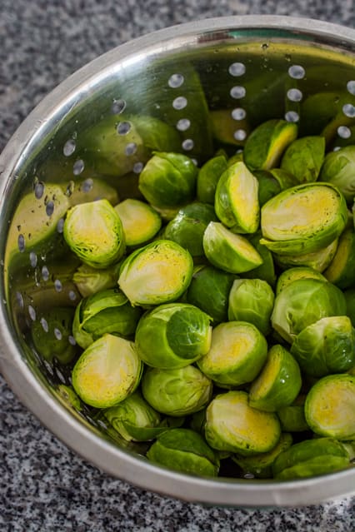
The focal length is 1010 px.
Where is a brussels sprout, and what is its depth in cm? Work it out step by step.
Pixel: (303, 219)
Opposite edges: (260, 241), (345, 202)
Size in pixels = sqrt((345 - 260)^2 + (241 - 202)^2) = 94 px
Physical size ≈ 4.0 cm
Depth = focal length * physical size / size in pixels = 1010 * 4.0 / 94 = 43.0 cm
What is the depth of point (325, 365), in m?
0.411
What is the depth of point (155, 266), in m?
0.424
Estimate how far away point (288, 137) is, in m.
0.460
